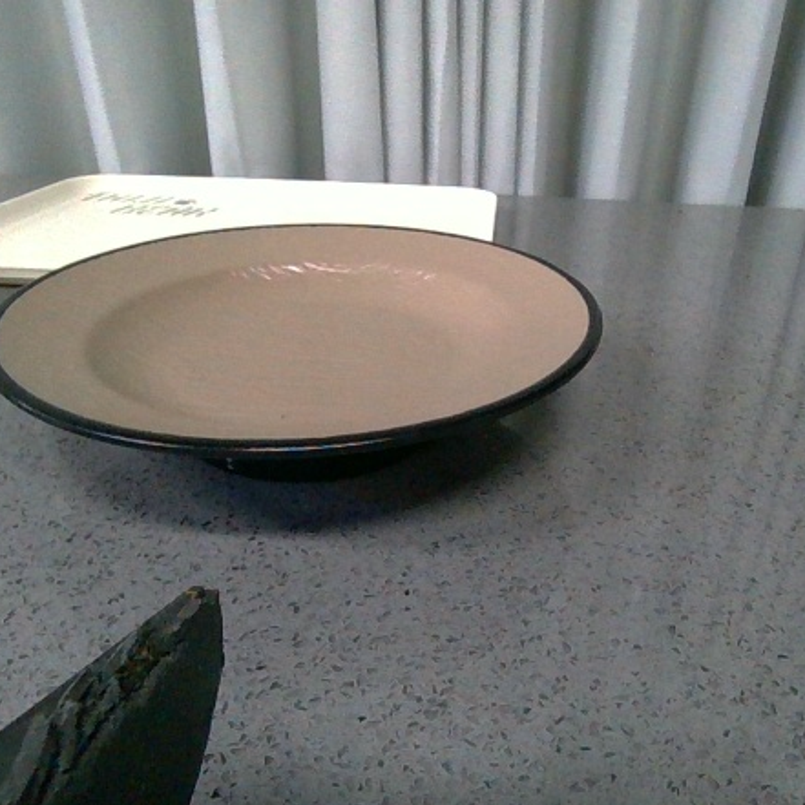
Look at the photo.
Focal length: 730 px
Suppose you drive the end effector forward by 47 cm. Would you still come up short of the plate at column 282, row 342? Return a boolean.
false
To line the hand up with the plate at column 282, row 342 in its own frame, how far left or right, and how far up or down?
left by 7.9 cm / down by 4.9 cm
